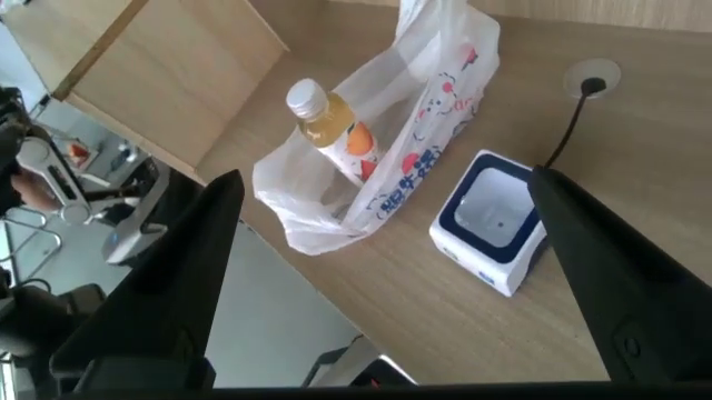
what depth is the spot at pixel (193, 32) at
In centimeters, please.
65.0

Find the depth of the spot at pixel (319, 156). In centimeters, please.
53.2

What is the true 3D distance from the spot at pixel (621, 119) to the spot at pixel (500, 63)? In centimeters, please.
17.2

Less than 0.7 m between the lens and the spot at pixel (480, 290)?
Yes.

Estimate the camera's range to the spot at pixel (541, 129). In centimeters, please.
42.9

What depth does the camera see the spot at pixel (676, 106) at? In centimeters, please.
37.4

